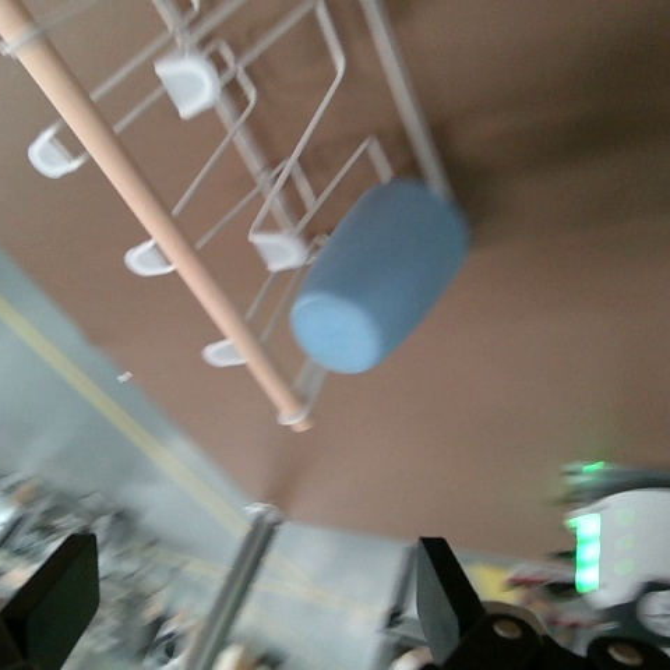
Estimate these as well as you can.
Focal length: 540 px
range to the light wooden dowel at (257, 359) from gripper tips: 139 mm
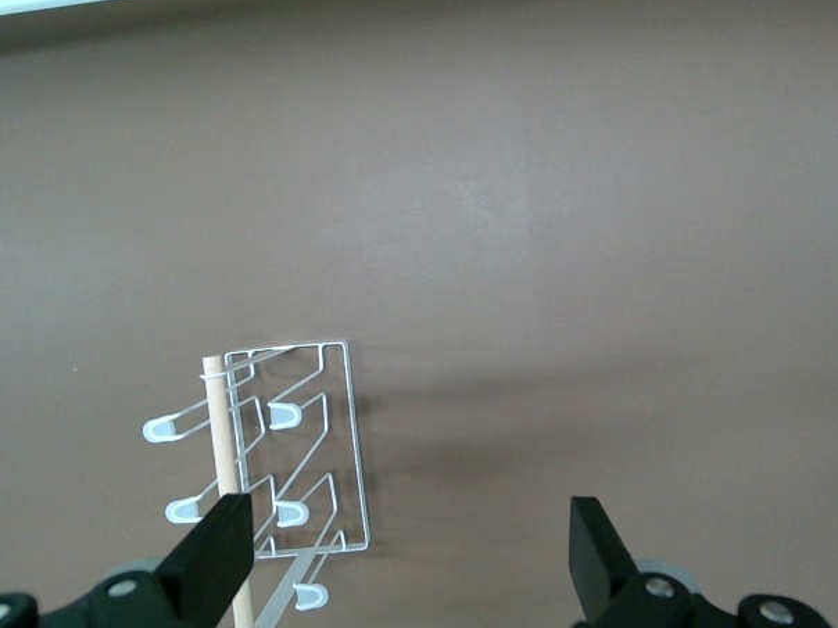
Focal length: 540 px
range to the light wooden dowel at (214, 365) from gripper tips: 292 mm
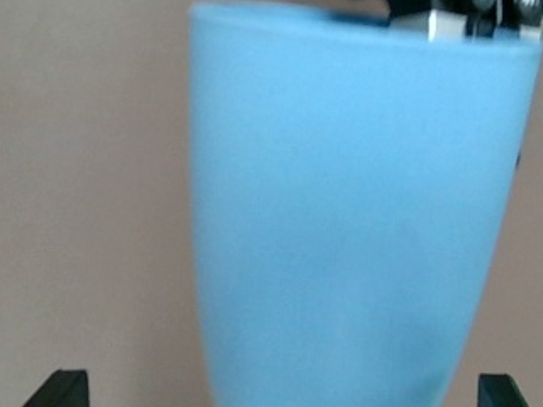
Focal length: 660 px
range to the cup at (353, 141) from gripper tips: 64 mm
